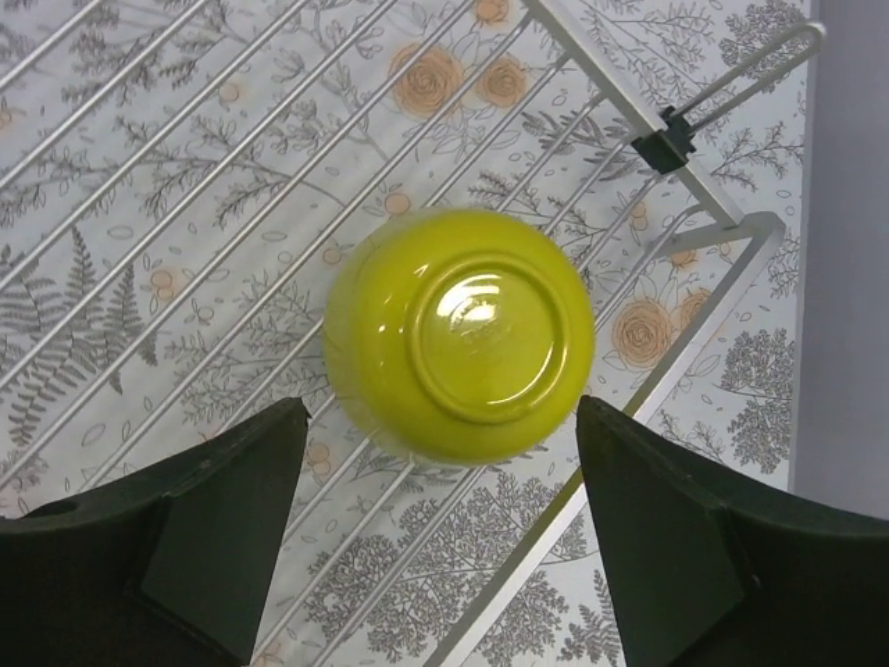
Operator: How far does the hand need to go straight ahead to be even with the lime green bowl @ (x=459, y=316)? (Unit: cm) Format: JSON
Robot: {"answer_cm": 4.2}
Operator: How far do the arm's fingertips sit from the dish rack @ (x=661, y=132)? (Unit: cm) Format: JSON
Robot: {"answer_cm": 16.7}
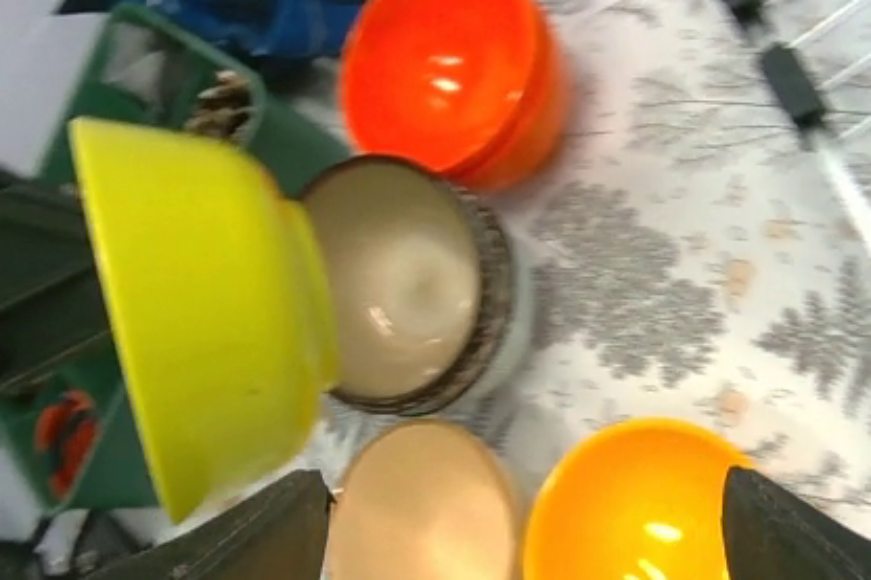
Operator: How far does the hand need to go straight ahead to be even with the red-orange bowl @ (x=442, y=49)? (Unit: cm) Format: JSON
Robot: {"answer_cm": 32.2}
